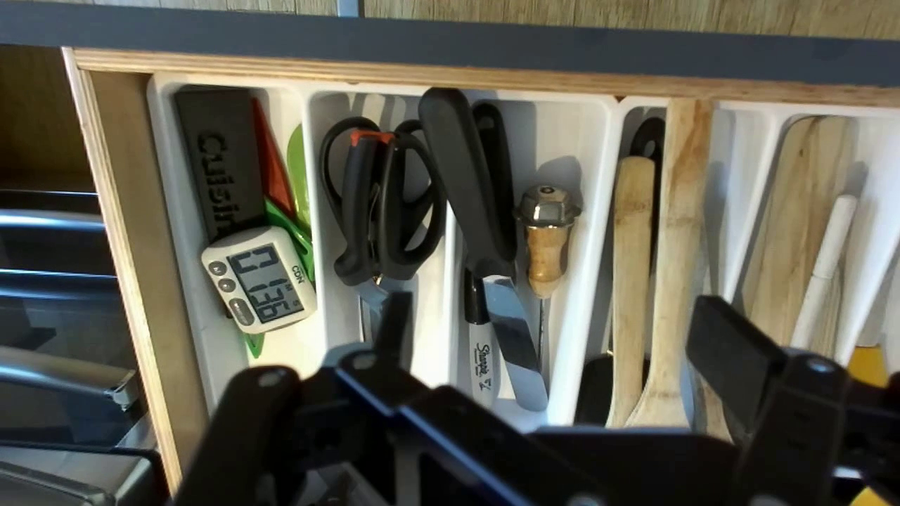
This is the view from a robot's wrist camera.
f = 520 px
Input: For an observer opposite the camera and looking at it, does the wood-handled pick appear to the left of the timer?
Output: yes
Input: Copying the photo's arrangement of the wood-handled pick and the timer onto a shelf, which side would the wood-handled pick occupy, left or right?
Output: right
